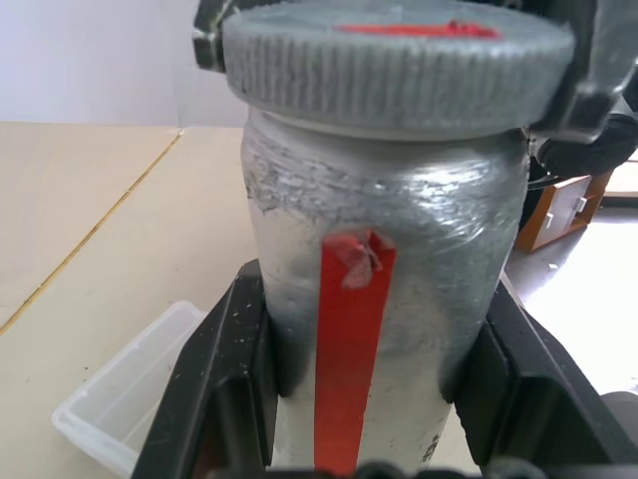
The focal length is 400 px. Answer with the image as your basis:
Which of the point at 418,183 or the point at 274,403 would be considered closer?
the point at 418,183

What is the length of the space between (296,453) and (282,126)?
0.252ft

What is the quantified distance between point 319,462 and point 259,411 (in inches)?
1.08

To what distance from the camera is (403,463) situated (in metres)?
0.086

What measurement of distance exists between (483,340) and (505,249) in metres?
0.017

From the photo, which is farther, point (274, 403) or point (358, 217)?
point (274, 403)

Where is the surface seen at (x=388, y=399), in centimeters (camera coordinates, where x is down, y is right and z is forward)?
(2.8, 1.2, 7.0)

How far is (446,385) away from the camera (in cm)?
7.3

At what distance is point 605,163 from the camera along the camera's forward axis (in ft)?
0.934

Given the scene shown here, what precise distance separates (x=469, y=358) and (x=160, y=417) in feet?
0.176

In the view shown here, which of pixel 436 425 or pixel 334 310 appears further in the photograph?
pixel 436 425

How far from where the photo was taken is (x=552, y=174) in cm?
31.0

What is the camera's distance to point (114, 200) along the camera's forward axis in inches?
16.92

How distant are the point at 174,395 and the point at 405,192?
45 millimetres

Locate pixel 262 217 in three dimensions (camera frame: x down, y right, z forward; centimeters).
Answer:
(-0.4, -0.9, 6.1)

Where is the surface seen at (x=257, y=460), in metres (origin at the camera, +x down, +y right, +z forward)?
(0.040, -0.011, 0.070)

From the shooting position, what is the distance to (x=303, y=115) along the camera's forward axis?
50 mm

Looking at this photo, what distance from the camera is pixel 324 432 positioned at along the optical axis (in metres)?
0.076

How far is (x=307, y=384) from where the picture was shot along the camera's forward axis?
2.89 inches

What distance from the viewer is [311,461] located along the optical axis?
0.089 m

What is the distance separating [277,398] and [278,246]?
0.039 m
